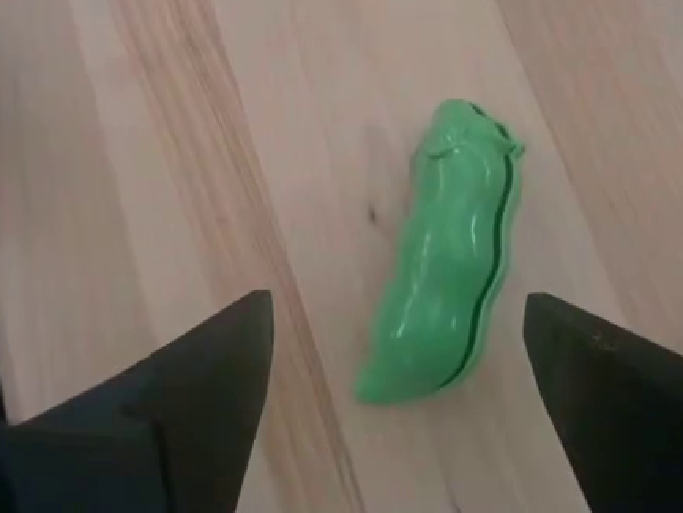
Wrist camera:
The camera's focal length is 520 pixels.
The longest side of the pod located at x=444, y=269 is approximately 8.4 cm.
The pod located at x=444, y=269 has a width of 2.9 cm.
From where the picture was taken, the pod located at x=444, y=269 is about 13.4 cm away.
